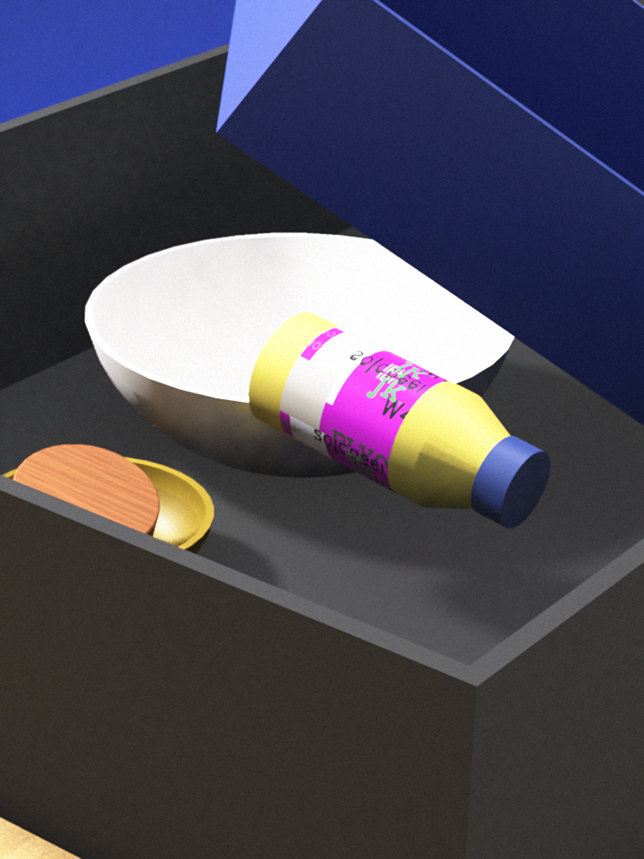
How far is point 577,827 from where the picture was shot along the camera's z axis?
0.702 meters

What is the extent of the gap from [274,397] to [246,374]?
0.593 feet

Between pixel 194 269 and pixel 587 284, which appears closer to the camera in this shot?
pixel 587 284

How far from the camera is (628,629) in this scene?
2.267 feet

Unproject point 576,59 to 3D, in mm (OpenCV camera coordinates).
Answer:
(109, -158, 1028)

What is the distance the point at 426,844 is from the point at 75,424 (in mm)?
405

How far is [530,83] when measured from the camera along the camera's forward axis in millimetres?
1034

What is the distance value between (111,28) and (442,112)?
134.41 inches

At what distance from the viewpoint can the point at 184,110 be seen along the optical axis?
1.095 m

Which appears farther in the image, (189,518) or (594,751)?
(189,518)

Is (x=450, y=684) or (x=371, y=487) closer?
(x=450, y=684)

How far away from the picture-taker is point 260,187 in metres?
1.160

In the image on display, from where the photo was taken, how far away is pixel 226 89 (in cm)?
84.7

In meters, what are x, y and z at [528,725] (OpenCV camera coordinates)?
(0.056, 0.081, 0.656)

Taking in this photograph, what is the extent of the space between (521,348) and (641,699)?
408 millimetres

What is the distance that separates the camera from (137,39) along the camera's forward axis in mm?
4102

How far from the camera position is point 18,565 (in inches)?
28.39
